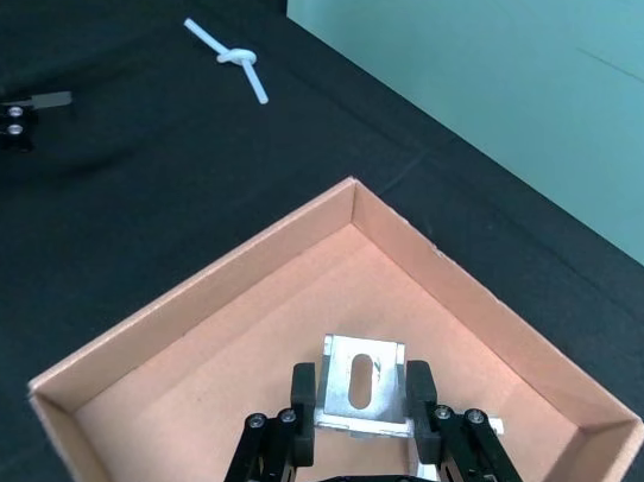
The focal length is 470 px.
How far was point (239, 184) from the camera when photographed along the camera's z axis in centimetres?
33.5

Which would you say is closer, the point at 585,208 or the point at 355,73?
the point at 355,73

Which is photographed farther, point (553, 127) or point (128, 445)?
point (553, 127)

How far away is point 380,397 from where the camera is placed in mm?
162

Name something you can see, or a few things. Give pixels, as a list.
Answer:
- silver angle iron (359, 385)

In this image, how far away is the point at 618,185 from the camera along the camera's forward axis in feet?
1.987

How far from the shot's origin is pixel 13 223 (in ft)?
0.985

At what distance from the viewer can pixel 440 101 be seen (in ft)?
2.463

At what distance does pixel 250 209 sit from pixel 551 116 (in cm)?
49.1

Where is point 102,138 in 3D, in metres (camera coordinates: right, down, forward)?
(-0.165, -0.078, 0.350)

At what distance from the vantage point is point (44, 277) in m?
0.281

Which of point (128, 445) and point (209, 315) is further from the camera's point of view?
point (209, 315)

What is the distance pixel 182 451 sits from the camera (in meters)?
0.231

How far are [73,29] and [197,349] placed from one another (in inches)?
13.51

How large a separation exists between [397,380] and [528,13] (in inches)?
22.51

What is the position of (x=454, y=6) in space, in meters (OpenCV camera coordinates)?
(0.184, -0.327, 0.638)

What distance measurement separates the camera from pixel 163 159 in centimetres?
34.3

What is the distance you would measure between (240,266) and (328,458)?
0.109 m
